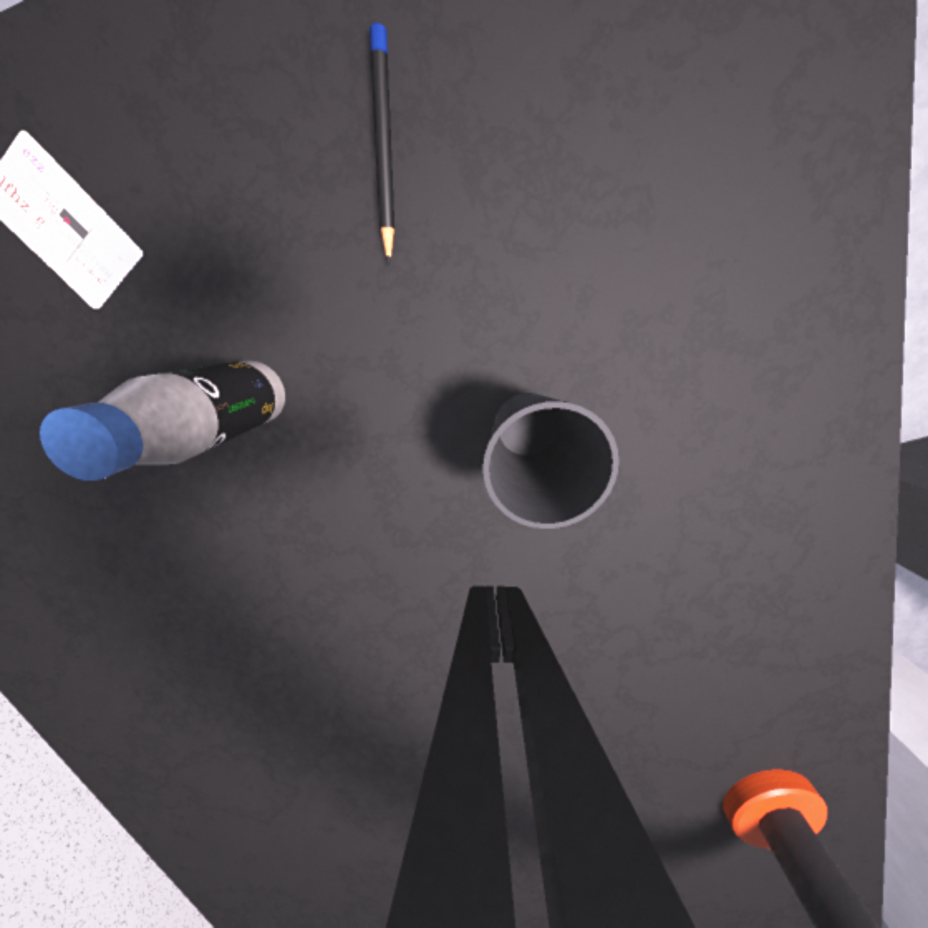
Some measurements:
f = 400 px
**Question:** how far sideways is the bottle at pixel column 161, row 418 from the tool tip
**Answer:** 14.5 cm left, more or less.

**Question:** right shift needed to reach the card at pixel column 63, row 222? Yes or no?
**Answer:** no

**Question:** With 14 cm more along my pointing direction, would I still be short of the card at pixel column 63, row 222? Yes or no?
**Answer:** yes

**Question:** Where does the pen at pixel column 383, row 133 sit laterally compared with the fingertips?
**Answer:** Maybe 5.4 cm left.

